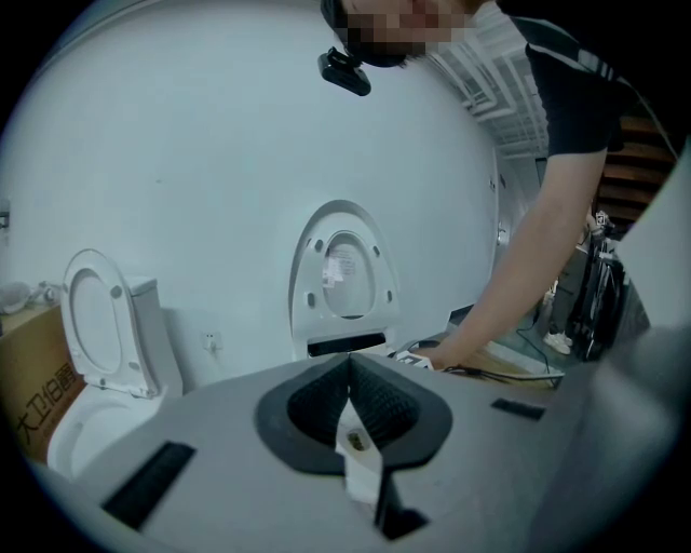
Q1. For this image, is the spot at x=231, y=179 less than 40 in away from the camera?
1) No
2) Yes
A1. 2

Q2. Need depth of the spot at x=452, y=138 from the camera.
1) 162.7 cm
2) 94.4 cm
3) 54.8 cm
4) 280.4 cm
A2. 2

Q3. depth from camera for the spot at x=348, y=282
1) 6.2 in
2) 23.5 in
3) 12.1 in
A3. 2

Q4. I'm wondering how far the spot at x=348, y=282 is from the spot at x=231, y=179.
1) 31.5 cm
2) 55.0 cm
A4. 2

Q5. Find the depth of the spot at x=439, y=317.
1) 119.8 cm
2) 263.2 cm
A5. 1

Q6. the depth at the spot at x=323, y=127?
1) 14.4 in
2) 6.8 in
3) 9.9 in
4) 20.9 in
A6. 4

